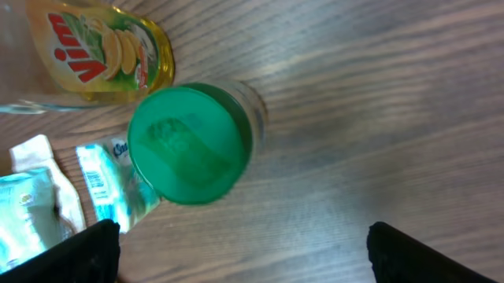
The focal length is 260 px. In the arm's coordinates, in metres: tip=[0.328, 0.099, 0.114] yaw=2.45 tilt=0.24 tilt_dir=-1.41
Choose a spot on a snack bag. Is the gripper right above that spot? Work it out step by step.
Snack bag: pixel (124, 199)
Going straight down, the gripper lands at: (277, 144)
Error right in the picture ≈ -0.114 m
Error up in the picture ≈ -0.038 m
Picture right, in the arm's axes = (cos(yaw), sin(yaw)) = (cos(2.45), sin(2.45)) = (-0.770, 0.638)
Picture up, in the arm's axes = (-sin(yaw), cos(yaw)) = (-0.638, -0.770)
Move = error right × picture right + error up × picture up = -0.114 × (-0.770, 0.638) + (-0.038) × (-0.638, -0.770) = (0.112, -0.043) m
Target = tip + move = (0.328, 0.099) + (0.112, -0.043) = (0.440, 0.056) m
Length of the move = √(0.112² + (-0.043)²) = 0.120 m
Lined up (within 0.02 m)? 0.120 ≥ 0.02, so no
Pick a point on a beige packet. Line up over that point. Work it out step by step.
Beige packet: pixel (32, 156)
Going straight down, the gripper lands at: (277, 144)
Error right in the picture ≈ -0.251 m
Error up in the picture ≈ -0.028 m
Picture right, in the arm's axes = (cos(yaw), sin(yaw)) = (cos(2.45), sin(2.45)) = (-0.770, 0.638)
Picture up, in the arm's axes = (-sin(yaw), cos(yaw)) = (-0.638, -0.770)
Move = error right × picture right + error up × picture up = -0.251 × (-0.770, 0.638) + (-0.028) × (-0.638, -0.770) = (0.211, -0.139) m
Target = tip + move = (0.328, 0.099) + (0.211, -0.139) = (0.539, -0.040) m
Length of the move = √(0.211² + (-0.139)²) = 0.253 m
Lined up to begin with (within 0.02 m)? 0.253 ≥ 0.02, so no
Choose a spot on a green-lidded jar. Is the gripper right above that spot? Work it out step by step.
Green-lidded jar: pixel (197, 130)
Going straight down, the gripper lands at: (277, 144)
Error right in the picture ≈ -0.033 m
Error up in the picture ≈ 0.029 m
Picture right, in the arm's axes = (cos(yaw), sin(yaw)) = (cos(2.45), sin(2.45)) = (-0.770, 0.638)
Picture up, in the arm's axes = (-sin(yaw), cos(yaw)) = (-0.638, -0.770)
Move = error right × picture right + error up × picture up = -0.033 × (-0.770, 0.638) + 0.029 × (-0.638, -0.770) = (0.007, -0.043) m
Target = tip + move = (0.328, 0.099) + (0.007, -0.043) = (0.335, 0.056) m
Length of the move = √(0.007² + (-0.043)²) = 0.044 m
Lined up (within 0.02 m)? 0.044 ≥ 0.02, so no
